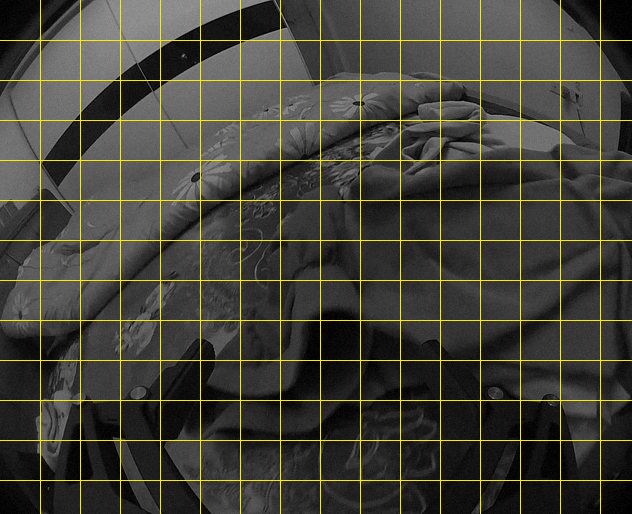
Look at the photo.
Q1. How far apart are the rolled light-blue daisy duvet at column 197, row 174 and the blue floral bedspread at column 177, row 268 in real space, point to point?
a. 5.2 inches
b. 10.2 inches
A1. b. 10.2 inches

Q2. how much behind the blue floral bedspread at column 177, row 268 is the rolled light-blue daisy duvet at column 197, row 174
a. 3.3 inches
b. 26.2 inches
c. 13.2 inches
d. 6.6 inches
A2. a. 3.3 inches

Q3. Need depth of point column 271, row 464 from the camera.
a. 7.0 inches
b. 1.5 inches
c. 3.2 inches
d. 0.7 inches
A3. a. 7.0 inches

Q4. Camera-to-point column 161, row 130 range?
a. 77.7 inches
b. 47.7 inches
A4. b. 47.7 inches

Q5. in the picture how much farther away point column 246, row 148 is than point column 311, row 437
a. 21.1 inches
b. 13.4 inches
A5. b. 13.4 inches

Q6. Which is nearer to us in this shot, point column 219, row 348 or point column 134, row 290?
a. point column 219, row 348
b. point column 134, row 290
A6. a. point column 219, row 348

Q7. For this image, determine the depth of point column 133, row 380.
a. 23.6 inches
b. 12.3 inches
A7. b. 12.3 inches

